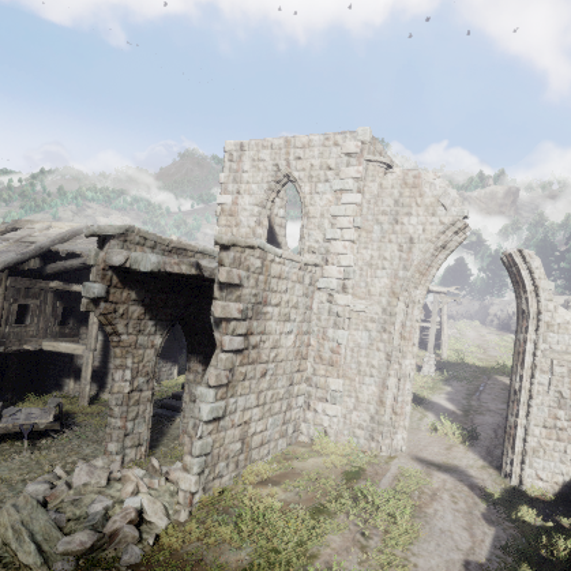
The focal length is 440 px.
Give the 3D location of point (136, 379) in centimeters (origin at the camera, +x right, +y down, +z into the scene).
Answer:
(-422, 274, 1286)

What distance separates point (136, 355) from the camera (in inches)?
505

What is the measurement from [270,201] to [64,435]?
11056mm

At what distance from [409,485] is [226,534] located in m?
5.25

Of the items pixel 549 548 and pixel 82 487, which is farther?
pixel 82 487

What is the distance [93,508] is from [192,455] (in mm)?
2246

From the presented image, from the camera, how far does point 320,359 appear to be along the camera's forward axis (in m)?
14.7

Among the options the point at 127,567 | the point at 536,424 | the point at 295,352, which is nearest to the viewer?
the point at 127,567

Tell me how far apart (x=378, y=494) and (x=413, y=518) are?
985 millimetres

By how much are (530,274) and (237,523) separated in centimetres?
1021

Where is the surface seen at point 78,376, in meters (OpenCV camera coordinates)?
(-10.38, 4.70, 22.92)

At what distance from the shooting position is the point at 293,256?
1357 centimetres

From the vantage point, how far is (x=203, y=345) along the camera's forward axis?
15168 millimetres

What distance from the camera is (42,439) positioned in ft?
50.4

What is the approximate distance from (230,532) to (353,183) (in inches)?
429

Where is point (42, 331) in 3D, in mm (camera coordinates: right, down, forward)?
(-10997, 2199, 21027)

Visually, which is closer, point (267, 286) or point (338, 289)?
point (267, 286)

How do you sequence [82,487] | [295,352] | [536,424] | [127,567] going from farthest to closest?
[295,352]
[536,424]
[82,487]
[127,567]

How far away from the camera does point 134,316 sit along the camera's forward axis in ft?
41.6

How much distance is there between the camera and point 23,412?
53.6 ft

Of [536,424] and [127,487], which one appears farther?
[536,424]

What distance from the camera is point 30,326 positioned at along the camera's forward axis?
20339 mm

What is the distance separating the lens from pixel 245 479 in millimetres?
11807
